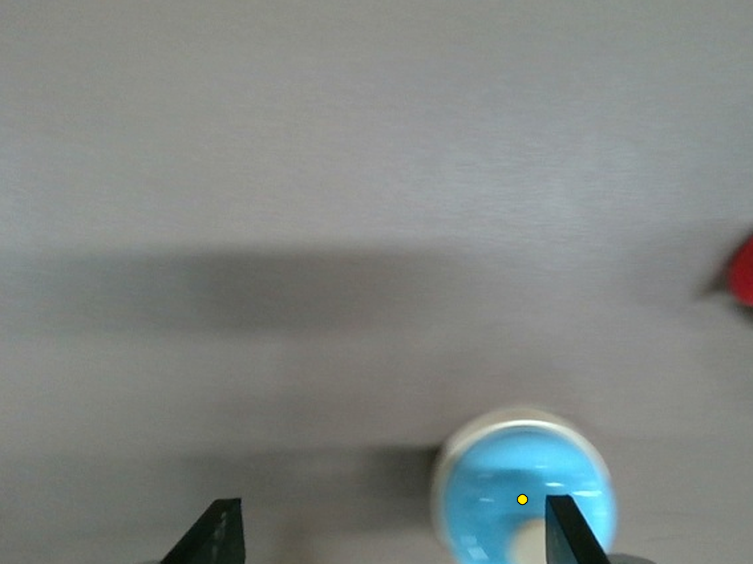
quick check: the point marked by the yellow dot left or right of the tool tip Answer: Right
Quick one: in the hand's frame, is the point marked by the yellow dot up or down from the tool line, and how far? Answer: Up by 0.003m
